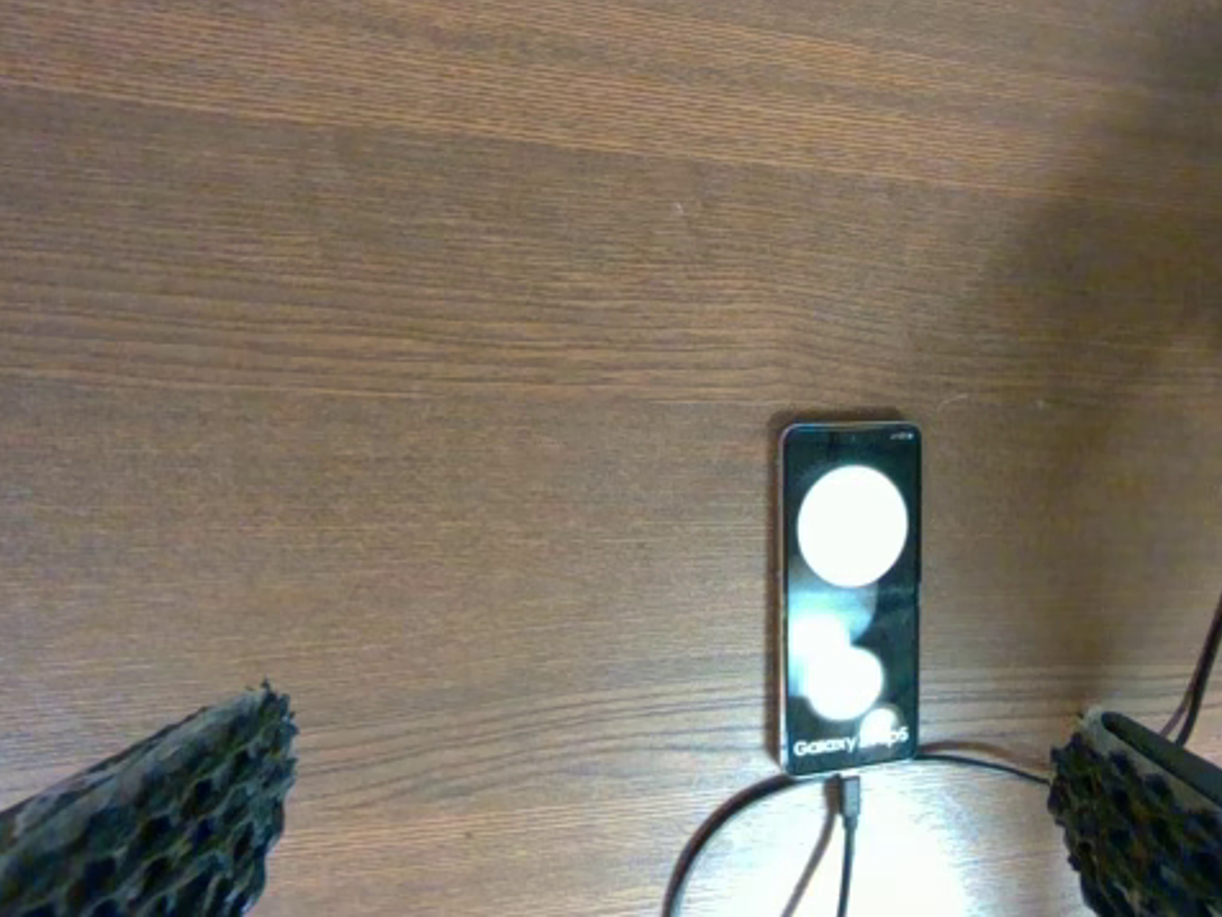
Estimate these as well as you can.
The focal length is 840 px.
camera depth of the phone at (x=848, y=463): 38.2cm
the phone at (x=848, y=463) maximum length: 16.1cm
